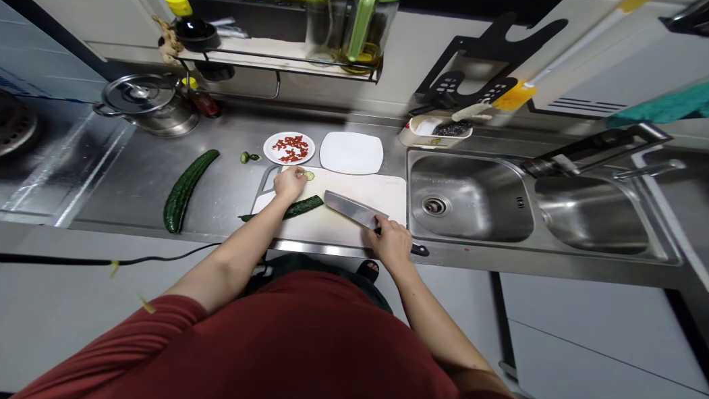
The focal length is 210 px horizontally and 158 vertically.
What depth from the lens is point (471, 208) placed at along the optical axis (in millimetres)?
864

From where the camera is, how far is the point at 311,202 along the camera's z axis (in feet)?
1.671

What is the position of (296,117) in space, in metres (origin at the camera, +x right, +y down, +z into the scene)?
(-0.189, -0.355, 0.653)

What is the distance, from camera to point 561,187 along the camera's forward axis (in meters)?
0.904

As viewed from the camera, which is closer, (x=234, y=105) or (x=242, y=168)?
(x=242, y=168)

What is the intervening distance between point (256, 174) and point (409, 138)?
1.530 ft

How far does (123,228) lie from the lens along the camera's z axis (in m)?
0.446

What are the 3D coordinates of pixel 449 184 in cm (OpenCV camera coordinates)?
(35.3, -7.8, 88.0)

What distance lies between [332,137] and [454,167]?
1.678ft

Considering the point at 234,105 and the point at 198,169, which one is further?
the point at 234,105

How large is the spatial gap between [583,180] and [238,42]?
3.731 feet

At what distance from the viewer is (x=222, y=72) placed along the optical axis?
0.385m

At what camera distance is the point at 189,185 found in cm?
48.7

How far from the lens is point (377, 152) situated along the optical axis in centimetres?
61.7

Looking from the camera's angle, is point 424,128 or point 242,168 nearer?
point 242,168

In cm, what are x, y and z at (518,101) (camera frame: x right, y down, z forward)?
(37.7, -30.5, 54.3)

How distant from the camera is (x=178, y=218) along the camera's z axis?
46.0 cm

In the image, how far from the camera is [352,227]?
0.547 metres

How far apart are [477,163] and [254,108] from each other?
791 mm

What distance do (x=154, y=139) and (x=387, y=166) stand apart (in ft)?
2.275

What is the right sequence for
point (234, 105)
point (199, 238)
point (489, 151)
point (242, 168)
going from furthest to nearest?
1. point (489, 151)
2. point (234, 105)
3. point (242, 168)
4. point (199, 238)

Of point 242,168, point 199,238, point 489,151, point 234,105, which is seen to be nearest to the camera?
point 199,238

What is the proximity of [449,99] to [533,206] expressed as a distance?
498mm
